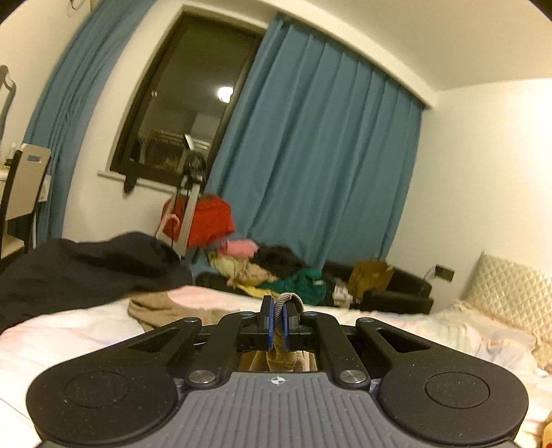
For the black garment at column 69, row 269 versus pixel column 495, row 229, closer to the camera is the black garment at column 69, row 269.
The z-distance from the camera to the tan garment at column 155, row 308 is forty-seven centimetres.
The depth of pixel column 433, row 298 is one hundred sixty-one centimetres.
